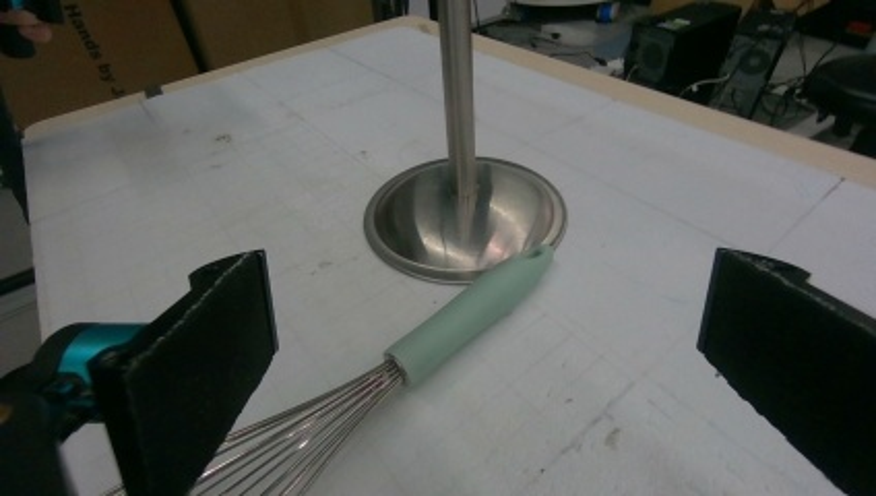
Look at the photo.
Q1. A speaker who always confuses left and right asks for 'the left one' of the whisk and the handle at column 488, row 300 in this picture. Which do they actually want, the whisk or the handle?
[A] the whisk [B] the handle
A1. B

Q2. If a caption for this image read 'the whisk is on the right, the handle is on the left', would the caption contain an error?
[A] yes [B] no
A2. A

